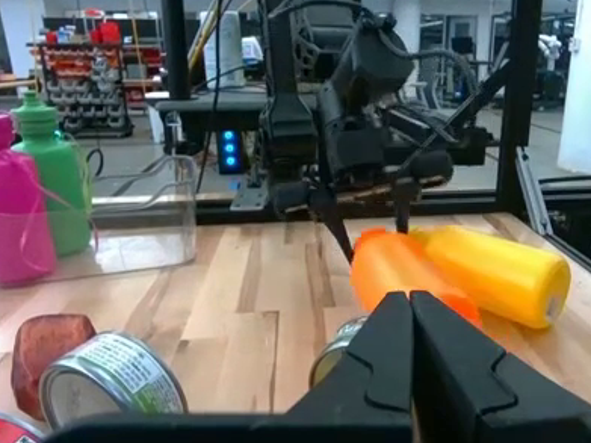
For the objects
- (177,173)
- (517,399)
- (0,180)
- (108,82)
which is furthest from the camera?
(108,82)

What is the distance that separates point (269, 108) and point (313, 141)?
0.077 metres

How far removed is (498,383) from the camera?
0.204 ft

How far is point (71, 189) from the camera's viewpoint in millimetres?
642

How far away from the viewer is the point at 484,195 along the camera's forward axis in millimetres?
806

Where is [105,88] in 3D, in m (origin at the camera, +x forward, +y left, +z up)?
(4.258, 1.535, 1.090)

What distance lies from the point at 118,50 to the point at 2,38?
0.974 m

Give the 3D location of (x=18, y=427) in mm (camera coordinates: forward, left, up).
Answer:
(244, 126, -95)

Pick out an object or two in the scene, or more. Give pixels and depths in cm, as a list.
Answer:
- can (112, 378): 28.0 cm

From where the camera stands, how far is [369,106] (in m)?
0.489

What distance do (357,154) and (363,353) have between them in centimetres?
40.8

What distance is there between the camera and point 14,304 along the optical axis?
54.9 centimetres

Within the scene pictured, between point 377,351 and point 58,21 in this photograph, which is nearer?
point 377,351

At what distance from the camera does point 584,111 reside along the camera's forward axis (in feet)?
10.941

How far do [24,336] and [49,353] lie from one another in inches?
1.12

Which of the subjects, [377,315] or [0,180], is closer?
[377,315]

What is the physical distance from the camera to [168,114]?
3.278 feet

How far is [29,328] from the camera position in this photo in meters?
0.379
